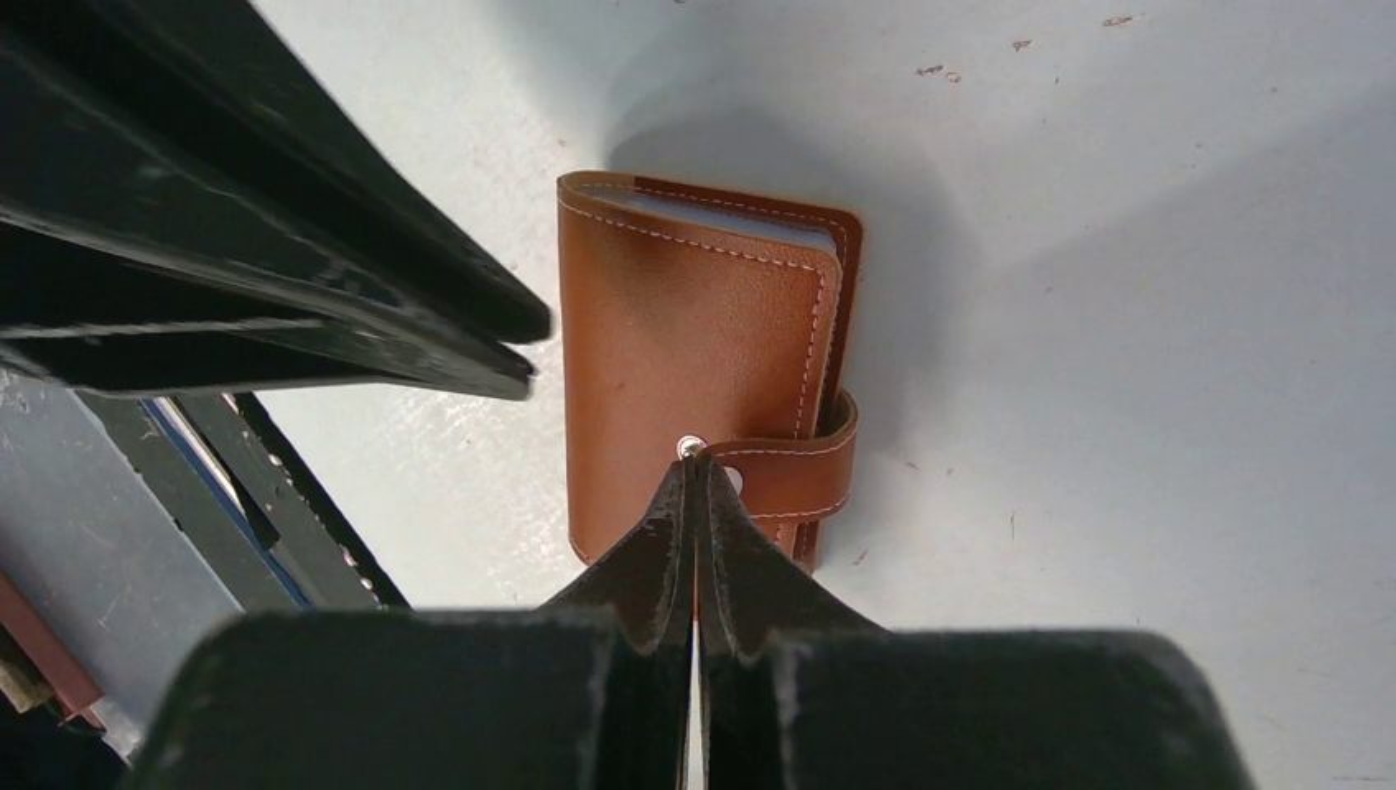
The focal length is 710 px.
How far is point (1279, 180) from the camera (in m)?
0.120
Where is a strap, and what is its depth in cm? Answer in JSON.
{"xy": [797, 473], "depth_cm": 15.2}
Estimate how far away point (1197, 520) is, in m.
0.149
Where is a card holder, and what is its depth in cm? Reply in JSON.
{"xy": [710, 272], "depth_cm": 14.4}
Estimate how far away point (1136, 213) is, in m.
0.131
